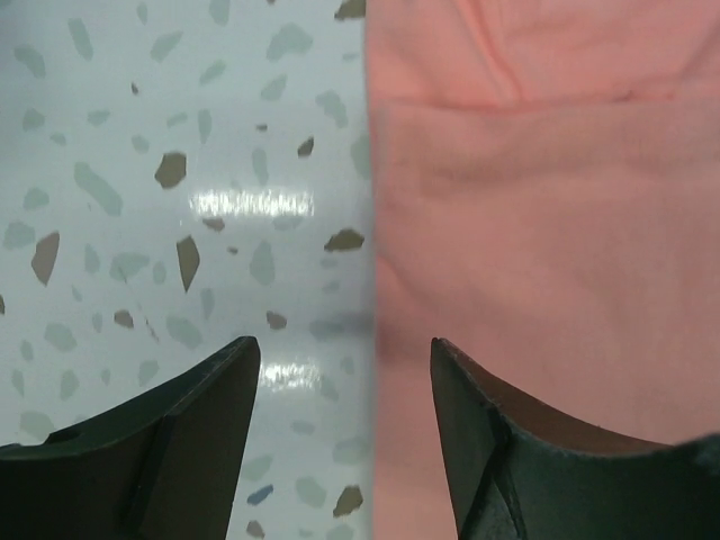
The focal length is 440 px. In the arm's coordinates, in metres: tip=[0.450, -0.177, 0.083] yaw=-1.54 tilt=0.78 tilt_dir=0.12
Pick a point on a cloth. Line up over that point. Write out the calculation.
Cloth: pixel (546, 129)
Where the gripper would land: (359, 315)
Error right in the picture: about 0.080 m
Error up in the picture: about 0.084 m
Picture right, in the arm's axes = (cos(yaw), sin(yaw)) = (cos(-1.54), sin(-1.54)) = (0.031, -1.000)
Picture up, in the arm's axes = (-sin(yaw), cos(yaw)) = (1.000, 0.031)
Move = error right * picture right + error up * picture up = 0.080 * (0.031, -1.000) + 0.084 * (1.000, 0.031) = (0.086, -0.077) m
New position = tip + move = (0.450, -0.177) + (0.086, -0.077) = (0.536, -0.254) m
Length of the move = sqrt(0.086^2 + (-0.077)^2) = 0.115 m
Lined up before moving (within 0.02 m)? 0.115 >= 0.02, so no
